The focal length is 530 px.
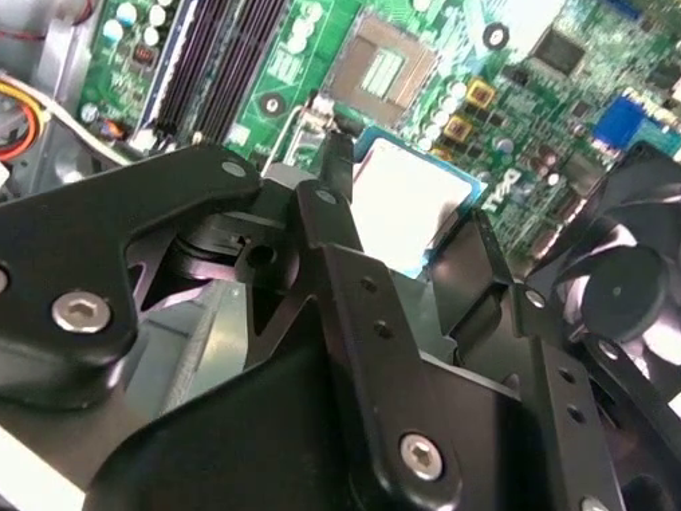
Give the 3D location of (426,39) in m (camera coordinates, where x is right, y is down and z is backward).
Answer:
(0.038, -0.096, -0.230)

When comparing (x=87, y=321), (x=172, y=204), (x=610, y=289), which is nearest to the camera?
(x=87, y=321)

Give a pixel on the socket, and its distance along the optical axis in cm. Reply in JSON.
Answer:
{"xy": [385, 63], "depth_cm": 23.3}

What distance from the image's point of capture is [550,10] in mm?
223

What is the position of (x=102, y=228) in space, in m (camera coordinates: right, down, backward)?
(-0.035, -0.004, -0.079)

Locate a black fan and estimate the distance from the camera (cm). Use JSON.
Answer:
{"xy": [658, 276], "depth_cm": 17.1}

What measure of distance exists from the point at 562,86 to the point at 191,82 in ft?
0.561

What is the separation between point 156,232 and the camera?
0.288 feet

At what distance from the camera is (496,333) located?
4.54 inches

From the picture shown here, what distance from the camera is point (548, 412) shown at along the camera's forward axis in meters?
0.082

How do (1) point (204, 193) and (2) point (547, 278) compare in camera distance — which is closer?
(1) point (204, 193)

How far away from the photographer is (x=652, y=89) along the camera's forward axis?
239 mm

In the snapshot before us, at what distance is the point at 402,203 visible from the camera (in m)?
0.148

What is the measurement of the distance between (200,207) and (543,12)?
0.647 feet

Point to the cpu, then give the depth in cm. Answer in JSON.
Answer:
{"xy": [406, 197], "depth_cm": 14.7}

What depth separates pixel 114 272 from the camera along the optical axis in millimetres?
73

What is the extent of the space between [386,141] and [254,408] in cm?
8.9

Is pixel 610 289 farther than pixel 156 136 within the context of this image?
No

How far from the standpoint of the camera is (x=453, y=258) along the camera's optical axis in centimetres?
14.8

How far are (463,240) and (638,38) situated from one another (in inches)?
6.25
